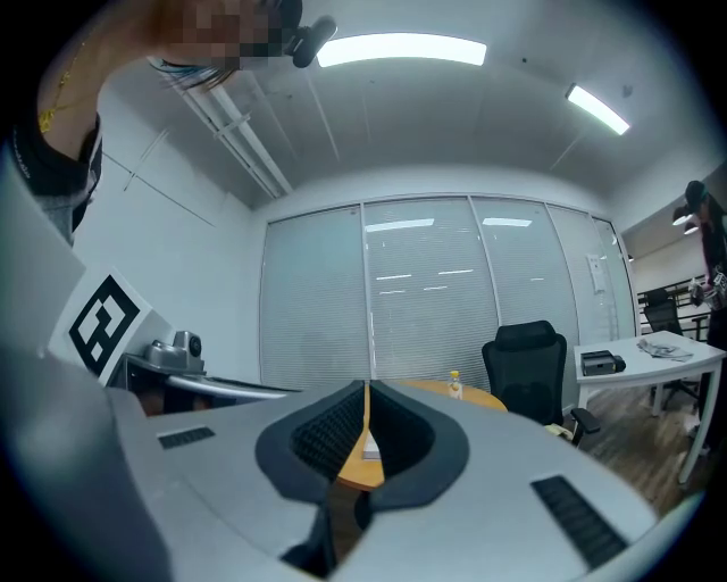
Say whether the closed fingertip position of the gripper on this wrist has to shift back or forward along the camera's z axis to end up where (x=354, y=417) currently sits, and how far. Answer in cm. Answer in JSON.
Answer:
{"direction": "back", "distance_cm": 2.1}

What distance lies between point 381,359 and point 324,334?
0.51 m

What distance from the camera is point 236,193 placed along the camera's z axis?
58.45 inches

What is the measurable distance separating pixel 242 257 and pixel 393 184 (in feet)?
5.76

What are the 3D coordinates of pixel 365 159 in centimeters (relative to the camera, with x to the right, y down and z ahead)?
(0.2, -155.4, 165.3)

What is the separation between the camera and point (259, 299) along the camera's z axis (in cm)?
152.0

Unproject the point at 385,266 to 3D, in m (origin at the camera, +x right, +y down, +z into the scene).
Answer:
(0.174, -0.248, 1.424)

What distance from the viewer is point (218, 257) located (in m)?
1.27

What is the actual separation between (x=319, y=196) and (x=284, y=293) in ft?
3.54

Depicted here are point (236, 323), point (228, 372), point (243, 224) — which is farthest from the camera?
point (243, 224)

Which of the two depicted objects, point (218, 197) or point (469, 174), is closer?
point (218, 197)

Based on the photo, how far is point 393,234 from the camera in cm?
146.5

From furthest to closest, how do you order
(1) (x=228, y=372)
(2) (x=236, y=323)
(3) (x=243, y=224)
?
(3) (x=243, y=224) > (2) (x=236, y=323) > (1) (x=228, y=372)

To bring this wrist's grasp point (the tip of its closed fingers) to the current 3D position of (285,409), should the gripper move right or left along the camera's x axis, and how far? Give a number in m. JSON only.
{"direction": "left", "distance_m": 0.026}

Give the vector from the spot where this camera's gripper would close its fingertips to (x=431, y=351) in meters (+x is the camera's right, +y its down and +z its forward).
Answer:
(0.522, 0.382, 1.148)

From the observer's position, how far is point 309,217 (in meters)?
1.61

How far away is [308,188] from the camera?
1675 millimetres

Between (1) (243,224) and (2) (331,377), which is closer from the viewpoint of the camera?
(2) (331,377)

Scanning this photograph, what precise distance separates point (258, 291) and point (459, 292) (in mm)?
1831

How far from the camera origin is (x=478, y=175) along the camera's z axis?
1.46 metres

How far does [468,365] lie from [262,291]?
1948 mm

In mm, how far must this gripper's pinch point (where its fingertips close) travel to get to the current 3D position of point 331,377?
1388

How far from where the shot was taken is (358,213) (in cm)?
154.5

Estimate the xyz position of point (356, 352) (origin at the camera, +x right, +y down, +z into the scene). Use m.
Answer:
(-0.071, 0.456, 1.333)

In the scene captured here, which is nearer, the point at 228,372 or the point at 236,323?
the point at 228,372

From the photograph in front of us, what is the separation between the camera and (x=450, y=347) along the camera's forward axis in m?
1.24

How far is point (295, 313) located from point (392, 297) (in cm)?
85.2
